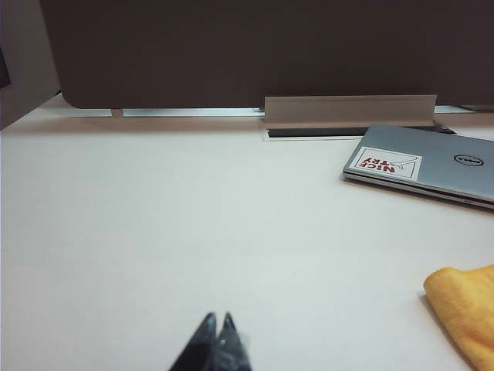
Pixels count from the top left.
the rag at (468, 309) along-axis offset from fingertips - 13.2 centimeters
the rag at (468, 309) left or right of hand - right
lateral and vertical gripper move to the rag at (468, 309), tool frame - right: 17.6 centimeters / down: 13.9 centimeters
